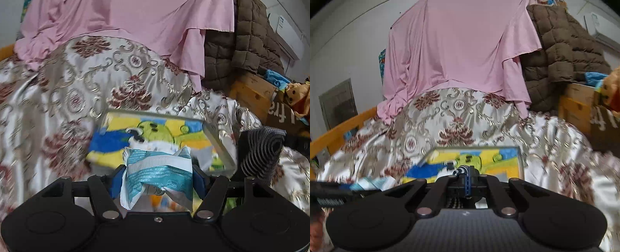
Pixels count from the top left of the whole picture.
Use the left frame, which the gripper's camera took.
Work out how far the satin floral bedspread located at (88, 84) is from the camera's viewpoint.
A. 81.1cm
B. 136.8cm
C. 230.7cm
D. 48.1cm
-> D.
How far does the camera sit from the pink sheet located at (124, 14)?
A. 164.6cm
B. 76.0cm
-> B.
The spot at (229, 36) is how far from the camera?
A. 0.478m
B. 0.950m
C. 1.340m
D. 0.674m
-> D.
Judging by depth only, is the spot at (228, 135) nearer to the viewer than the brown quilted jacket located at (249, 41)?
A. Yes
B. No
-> A.
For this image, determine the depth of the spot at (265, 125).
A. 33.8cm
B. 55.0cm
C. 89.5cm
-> B.
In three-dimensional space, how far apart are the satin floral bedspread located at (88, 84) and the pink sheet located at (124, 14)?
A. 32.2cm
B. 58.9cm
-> B.
